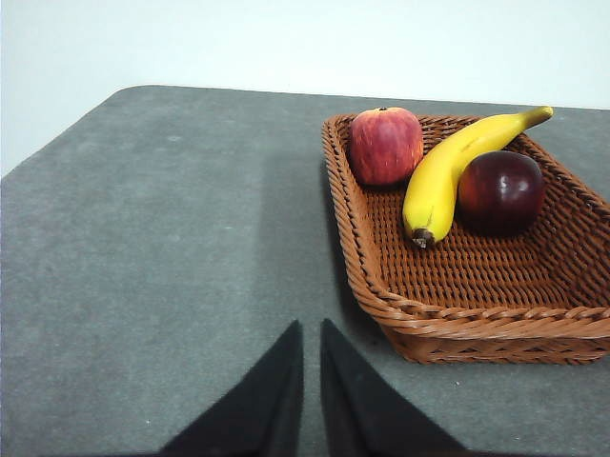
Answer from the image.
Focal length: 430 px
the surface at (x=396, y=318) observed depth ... 207mm.
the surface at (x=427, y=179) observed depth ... 346mm.
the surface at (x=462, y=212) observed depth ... 348mm.
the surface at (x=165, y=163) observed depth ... 460mm.
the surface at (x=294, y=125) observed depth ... 582mm.
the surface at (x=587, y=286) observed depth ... 287mm.
